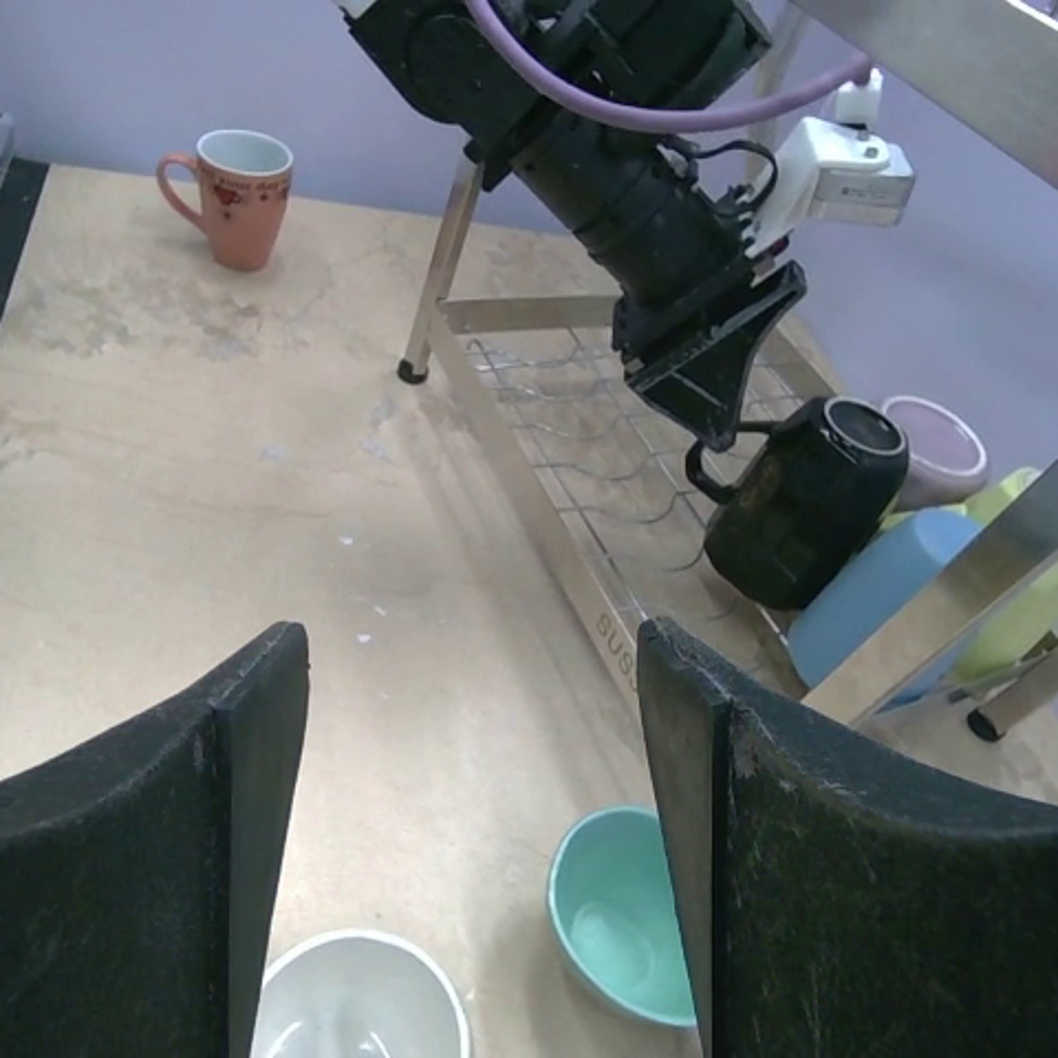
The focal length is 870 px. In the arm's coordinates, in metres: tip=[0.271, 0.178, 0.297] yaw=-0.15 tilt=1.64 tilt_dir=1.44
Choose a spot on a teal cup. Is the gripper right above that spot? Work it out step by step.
Teal cup: at (611, 891)
Going straight down, the gripper lands at: (311, 1042)
Gap right in the picture ≈ 0.130 m
Gap up in the picture ≈ 0.067 m
Picture right, in the arm's axes = (cos(yaw), sin(yaw)) = (cos(-0.15), sin(-0.15)) = (0.989, -0.149)
Picture up, in the arm's axes = (-sin(yaw), cos(yaw)) = (0.149, 0.989)
Move = gap right · picture right + gap up · picture up = 0.130 · (0.989, -0.149) + 0.067 · (0.149, 0.989) = (0.139, 0.047) m
New position = tip + move = (0.271, 0.178) + (0.139, 0.047) = (0.410, 0.225) m
Length of the move = √(0.139² + 0.047²) = 0.147 m
Lined up (within 0.02 m)? 0.147 ≥ 0.02, so no
